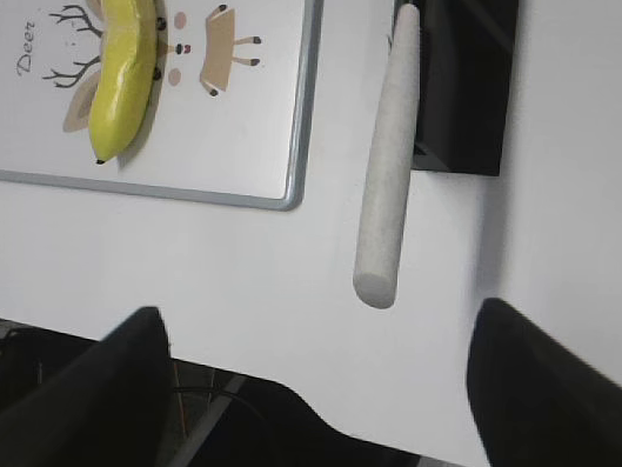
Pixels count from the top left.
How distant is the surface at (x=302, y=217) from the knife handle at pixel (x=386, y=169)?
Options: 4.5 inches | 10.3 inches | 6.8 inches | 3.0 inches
6.8 inches

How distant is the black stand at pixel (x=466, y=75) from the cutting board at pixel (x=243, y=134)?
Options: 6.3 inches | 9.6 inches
6.3 inches

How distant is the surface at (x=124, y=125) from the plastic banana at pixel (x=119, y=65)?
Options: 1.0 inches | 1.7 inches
1.7 inches

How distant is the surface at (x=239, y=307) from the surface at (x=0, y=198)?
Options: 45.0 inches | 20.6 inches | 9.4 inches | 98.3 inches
9.4 inches

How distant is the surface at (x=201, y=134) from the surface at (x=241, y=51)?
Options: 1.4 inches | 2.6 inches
2.6 inches

